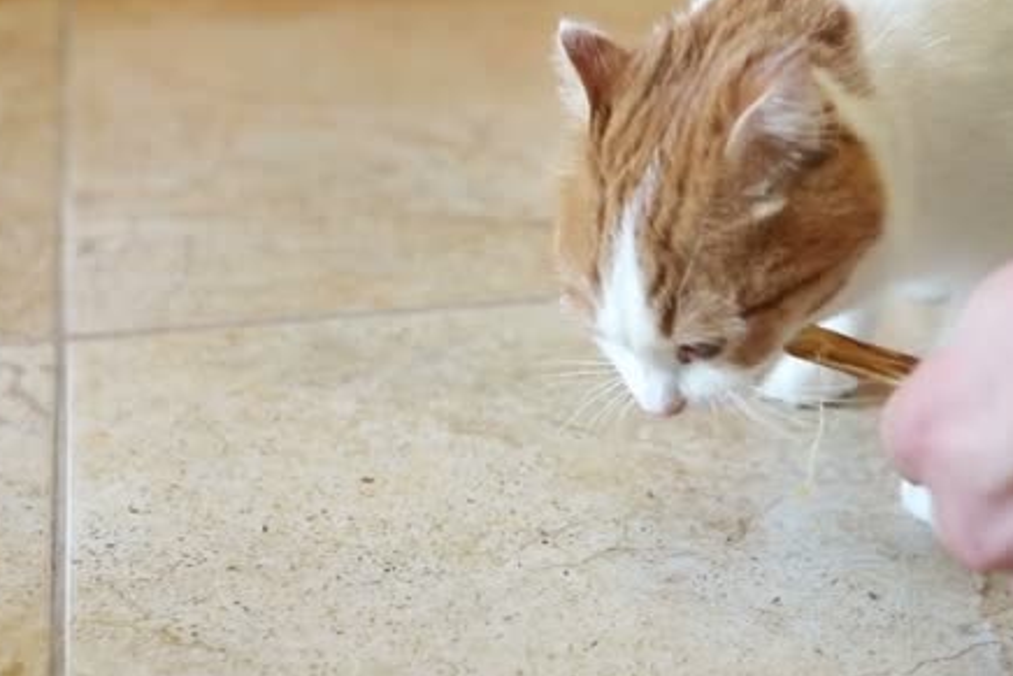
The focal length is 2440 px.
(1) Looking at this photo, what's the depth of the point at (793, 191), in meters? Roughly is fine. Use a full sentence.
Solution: The point at (793, 191) appears at a camera distance of 0.60m.
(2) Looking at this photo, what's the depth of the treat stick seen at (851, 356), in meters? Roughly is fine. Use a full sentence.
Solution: The treat stick seen at (851, 356) appears at a camera distance of 0.65m.
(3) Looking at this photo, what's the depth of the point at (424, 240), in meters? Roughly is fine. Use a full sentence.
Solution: The point at (424, 240) appears at a camera distance of 0.79m.
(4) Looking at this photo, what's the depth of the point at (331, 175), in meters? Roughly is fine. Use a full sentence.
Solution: The point at (331, 175) appears at a camera distance of 0.83m.
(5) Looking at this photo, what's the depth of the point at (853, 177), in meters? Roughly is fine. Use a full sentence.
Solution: The point at (853, 177) appears at a camera distance of 0.61m.
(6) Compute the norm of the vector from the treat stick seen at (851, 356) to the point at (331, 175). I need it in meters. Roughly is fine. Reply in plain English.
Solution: Straight-line distance, the treat stick seen at (851, 356) to the point at (331, 175): 0.25m.
